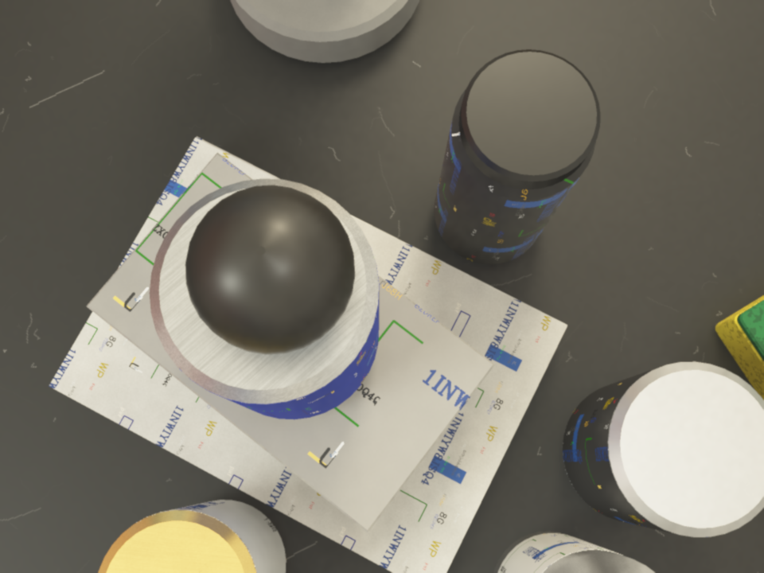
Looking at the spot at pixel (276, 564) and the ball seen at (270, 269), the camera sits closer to the ball seen at (270, 269).
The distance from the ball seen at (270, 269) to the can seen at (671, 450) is 22 centimeters.
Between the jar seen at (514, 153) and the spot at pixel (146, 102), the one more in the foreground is the jar seen at (514, 153).
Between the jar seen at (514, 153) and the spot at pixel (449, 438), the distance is 16 centimeters.
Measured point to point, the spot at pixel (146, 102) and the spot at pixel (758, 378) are 37 centimeters apart.
